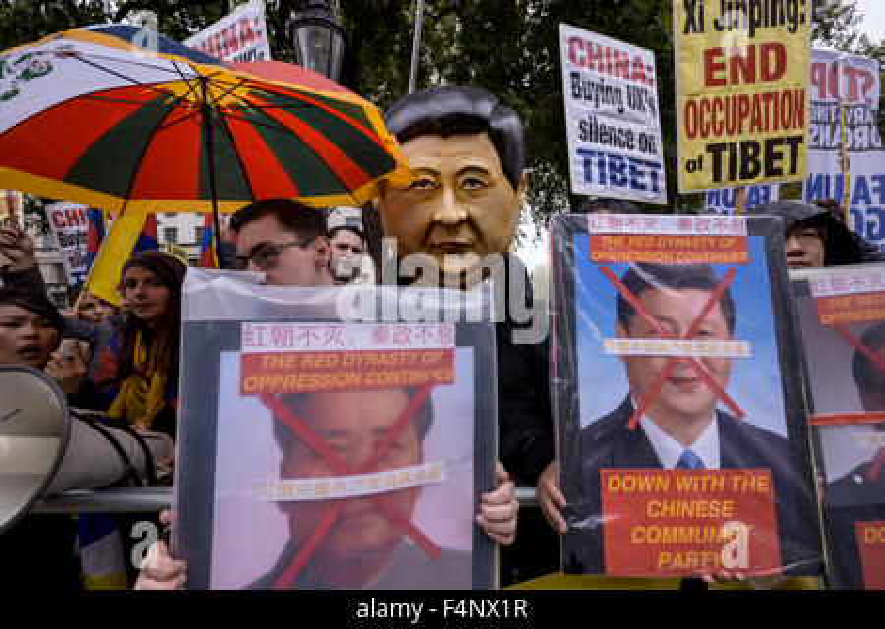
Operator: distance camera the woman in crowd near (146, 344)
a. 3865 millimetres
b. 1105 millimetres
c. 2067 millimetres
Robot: c
